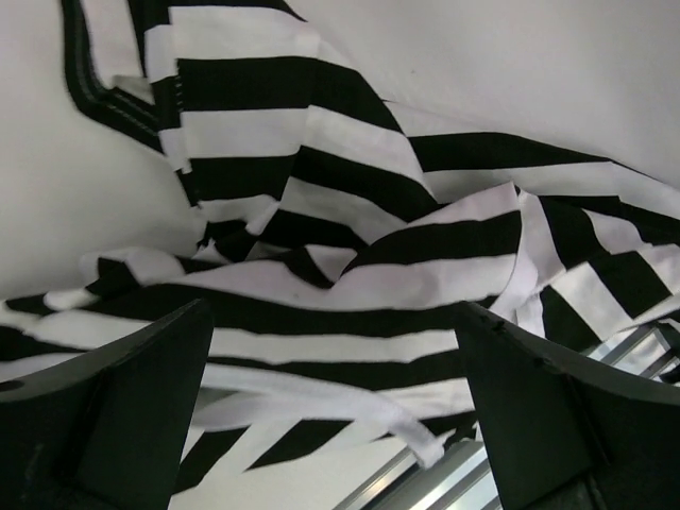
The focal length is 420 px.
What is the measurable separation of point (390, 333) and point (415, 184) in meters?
0.07

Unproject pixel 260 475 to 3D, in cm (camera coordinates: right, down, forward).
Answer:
(-4.9, 13.3, 25.2)

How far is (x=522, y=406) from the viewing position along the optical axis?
96 mm

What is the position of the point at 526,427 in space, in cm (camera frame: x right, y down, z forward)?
(4.2, 3.9, 9.4)

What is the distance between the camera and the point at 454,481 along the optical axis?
0.27 metres

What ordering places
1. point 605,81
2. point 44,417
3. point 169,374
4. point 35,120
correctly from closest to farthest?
1. point 44,417
2. point 169,374
3. point 35,120
4. point 605,81

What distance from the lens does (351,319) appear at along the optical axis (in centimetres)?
17.1

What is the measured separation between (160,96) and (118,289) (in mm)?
84

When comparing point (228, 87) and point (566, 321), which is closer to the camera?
point (228, 87)

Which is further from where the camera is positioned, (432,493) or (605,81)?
(432,493)

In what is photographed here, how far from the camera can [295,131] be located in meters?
0.18

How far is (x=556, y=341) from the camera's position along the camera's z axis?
0.21 m

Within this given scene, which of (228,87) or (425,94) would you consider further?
(425,94)

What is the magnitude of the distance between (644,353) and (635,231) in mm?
122

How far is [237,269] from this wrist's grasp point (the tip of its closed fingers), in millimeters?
52

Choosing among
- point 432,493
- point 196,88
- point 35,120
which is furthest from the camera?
point 432,493

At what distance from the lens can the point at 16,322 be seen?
0.617 feet

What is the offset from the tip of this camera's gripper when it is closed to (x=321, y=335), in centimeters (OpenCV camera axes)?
(-0.7, 1.3, 2.8)

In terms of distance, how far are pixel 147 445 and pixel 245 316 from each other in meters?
0.08

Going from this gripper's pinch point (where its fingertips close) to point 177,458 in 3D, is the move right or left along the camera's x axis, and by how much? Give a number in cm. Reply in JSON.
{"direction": "left", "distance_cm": 4.5}

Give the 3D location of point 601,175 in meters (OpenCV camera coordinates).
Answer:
(0.142, -0.045, 0.223)

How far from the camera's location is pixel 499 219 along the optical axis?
0.589 feet

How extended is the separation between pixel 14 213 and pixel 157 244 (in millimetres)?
69

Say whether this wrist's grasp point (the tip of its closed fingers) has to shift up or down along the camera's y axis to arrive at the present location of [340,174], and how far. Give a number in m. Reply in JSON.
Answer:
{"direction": "up", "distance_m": 0.059}

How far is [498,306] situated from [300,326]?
0.09 meters

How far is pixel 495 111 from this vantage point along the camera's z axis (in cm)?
22.6

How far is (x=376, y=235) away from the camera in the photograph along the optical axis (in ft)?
0.69
